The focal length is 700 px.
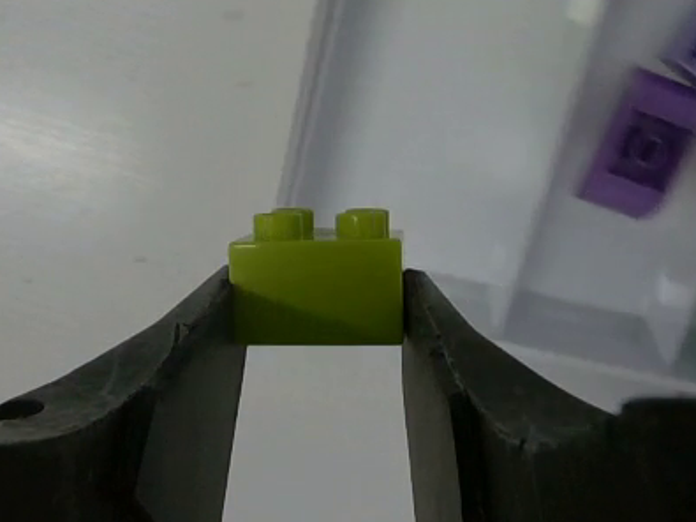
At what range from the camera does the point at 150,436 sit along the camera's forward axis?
7.8cm

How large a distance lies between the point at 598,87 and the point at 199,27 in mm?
178

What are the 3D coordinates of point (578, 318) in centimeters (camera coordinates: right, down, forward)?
(11.0, 2.7, 33.3)

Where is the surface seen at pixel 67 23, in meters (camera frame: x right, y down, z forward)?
(-0.124, -0.105, 0.296)

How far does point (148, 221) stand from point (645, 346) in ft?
0.785

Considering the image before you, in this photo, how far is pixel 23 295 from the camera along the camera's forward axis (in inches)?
13.48

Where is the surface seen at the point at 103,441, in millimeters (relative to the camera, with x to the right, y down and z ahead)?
(-23, 17, 66)

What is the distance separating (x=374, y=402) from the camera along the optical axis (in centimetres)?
36.3

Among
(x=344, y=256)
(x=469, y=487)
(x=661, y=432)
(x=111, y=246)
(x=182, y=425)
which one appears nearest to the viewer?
(x=661, y=432)

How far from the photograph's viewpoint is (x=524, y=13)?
0.291 meters

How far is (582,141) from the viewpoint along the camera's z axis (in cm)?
30.8

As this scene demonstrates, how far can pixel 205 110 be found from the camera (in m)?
0.310

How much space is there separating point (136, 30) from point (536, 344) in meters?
0.224

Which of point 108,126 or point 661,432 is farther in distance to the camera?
point 108,126

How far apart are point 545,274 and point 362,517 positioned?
16.7cm

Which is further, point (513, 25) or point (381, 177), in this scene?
point (381, 177)

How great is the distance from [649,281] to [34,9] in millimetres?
308

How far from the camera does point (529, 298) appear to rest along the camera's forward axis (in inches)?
13.16

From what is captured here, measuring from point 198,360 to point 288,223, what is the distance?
0.044m

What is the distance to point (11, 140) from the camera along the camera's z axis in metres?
0.315

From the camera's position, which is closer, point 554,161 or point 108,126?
point 554,161

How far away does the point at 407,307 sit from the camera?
128 mm

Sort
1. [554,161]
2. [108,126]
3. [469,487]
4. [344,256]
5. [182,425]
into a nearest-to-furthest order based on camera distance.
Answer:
[469,487] < [182,425] < [344,256] < [554,161] < [108,126]
